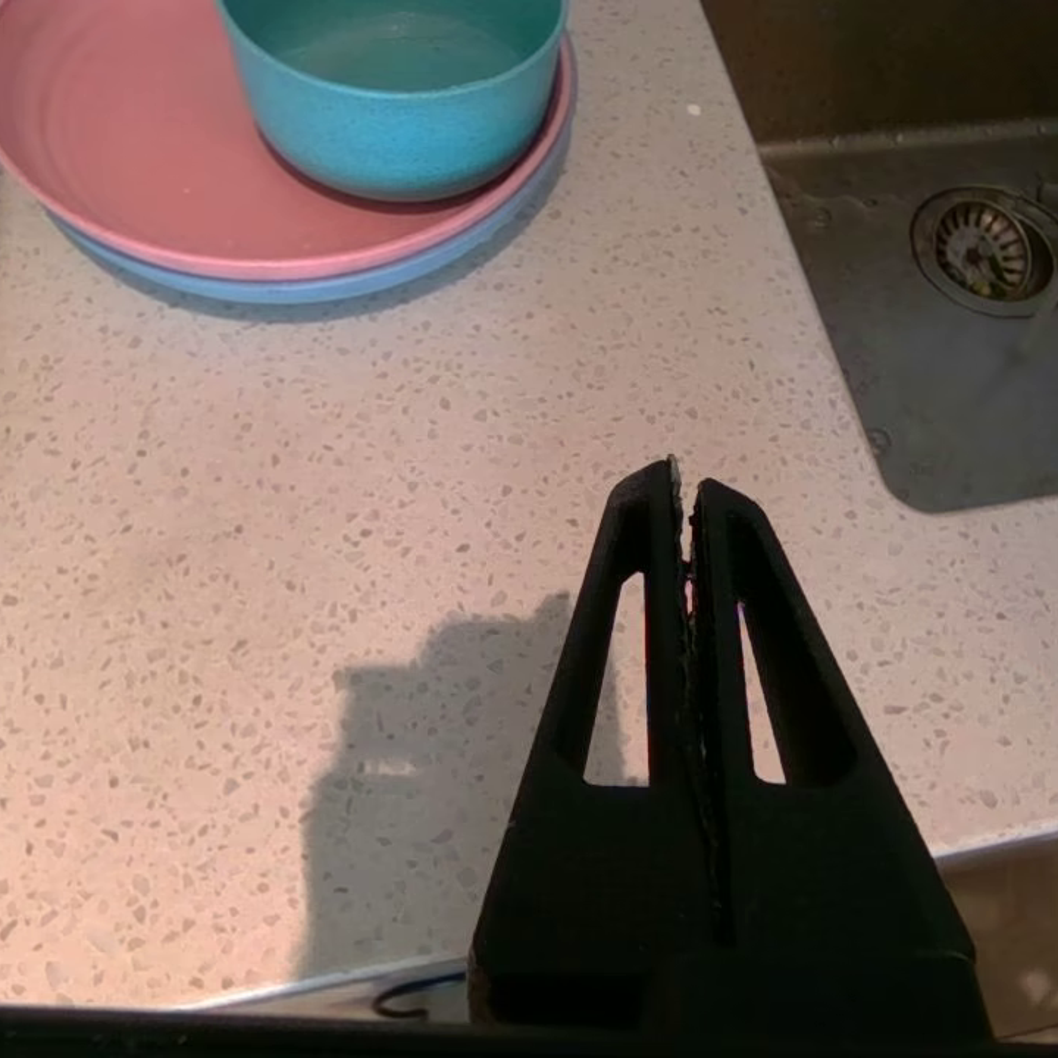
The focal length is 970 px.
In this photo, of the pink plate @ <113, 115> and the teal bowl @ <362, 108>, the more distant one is the pink plate.
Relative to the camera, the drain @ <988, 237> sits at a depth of 69.2 cm.
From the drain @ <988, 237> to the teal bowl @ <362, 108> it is 54.2 cm.
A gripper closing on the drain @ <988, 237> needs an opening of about 10.4 cm.
